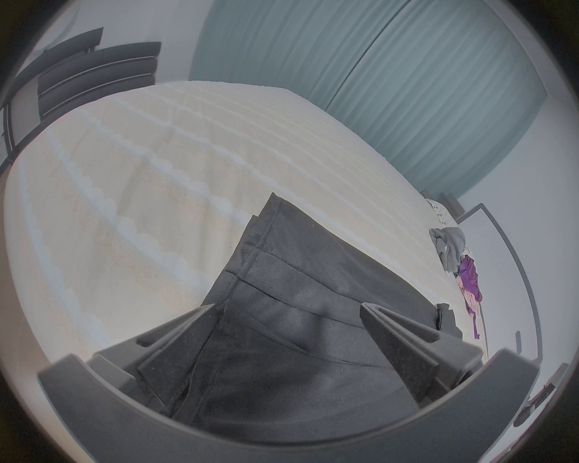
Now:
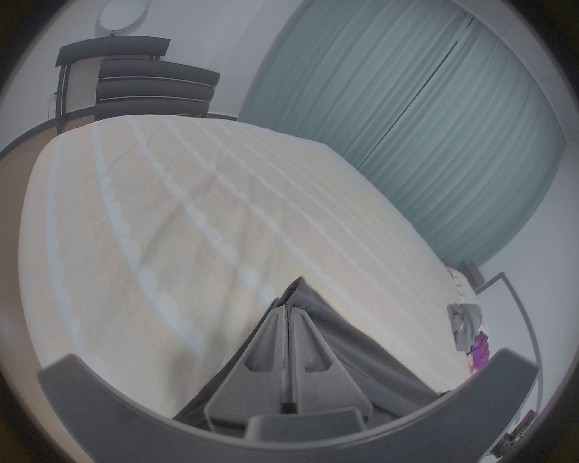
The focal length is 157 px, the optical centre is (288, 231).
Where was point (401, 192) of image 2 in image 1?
[373, 129]
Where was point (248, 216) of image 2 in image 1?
[211, 155]
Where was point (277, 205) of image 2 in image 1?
[240, 143]
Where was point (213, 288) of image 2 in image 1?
[189, 219]
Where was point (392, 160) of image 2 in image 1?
[360, 97]
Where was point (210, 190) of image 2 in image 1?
[171, 141]
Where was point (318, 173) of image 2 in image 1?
[280, 114]
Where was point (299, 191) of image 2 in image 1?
[261, 130]
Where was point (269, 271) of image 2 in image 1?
[241, 197]
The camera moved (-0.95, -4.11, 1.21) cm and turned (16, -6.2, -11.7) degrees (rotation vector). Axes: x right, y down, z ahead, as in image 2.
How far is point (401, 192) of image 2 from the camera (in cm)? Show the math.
Match in image 1: (373, 129)
Lens distortion: too large to triangulate
Depth ≈ 123.1 cm
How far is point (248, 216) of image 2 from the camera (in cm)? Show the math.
Match in image 1: (211, 155)
Lens distortion: too large to triangulate
Depth ≈ 20.2 cm
